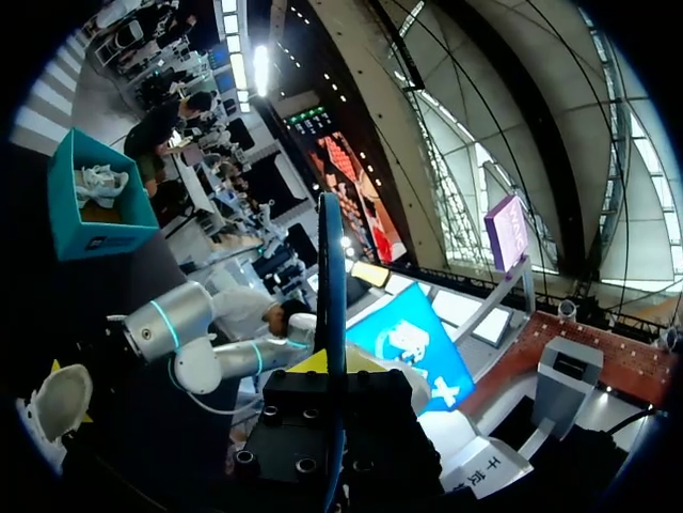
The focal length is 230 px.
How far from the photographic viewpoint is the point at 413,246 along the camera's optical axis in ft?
20.584

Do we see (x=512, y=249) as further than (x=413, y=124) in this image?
No

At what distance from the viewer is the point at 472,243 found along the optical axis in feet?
16.618

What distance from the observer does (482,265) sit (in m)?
4.605

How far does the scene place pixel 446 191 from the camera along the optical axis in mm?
5368

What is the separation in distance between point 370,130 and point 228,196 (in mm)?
4254

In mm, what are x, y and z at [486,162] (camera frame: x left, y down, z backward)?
(-3380, -2276, -4035)

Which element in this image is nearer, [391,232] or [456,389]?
[456,389]

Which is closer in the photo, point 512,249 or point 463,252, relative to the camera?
point 512,249

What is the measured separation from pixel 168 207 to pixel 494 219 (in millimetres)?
3436

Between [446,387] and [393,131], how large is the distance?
5.874 meters

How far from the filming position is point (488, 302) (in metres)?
1.834

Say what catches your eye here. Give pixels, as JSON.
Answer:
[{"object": "insole", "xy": [332, 278]}]

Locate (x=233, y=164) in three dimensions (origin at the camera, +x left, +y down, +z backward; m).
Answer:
(2.087, -1.922, -3.799)

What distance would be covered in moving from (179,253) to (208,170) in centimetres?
127.8

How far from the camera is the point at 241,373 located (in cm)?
46.2

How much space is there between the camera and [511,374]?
156.5 cm

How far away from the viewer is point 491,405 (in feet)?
4.615
